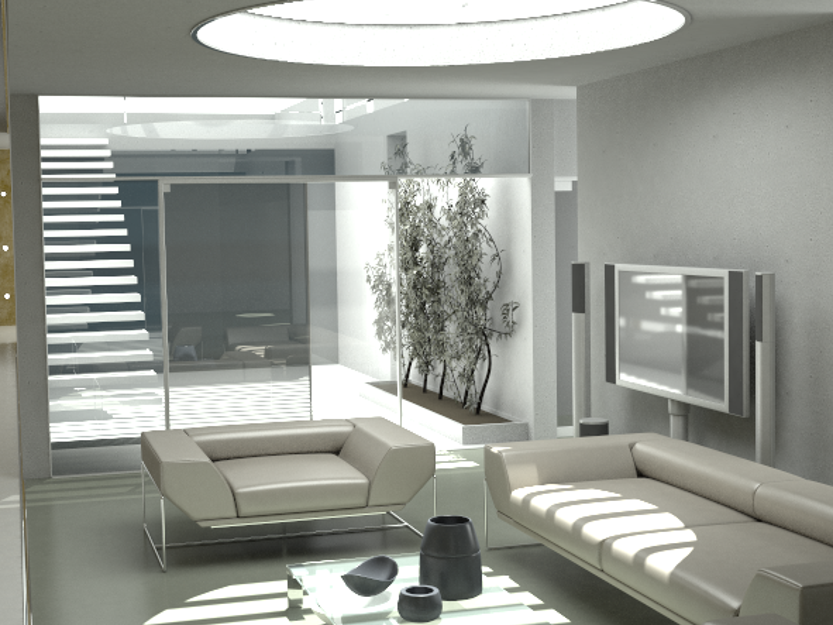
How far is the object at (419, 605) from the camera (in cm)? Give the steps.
Edge pixels: (397, 603), (442, 603)
Physical size ≈ 17.7 cm
Size in pixels = 442 − 397 = 45 px
Focal length ≈ 1250 px
Depth = focal length × physical size ÷ size in pixels = 1250 × 17.7 ÷ 45 = 491.7 cm
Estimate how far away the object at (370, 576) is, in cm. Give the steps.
Edge pixels: (350, 590), (395, 561)
Physical size ≈ 22.4 cm
Size in pixels = √((395 − 350)² + (590 − 561)²) = 54 px
Depth = focal length × physical size ÷ size in pixels = 1250 × 22.4 ÷ 54 = 518.5 cm
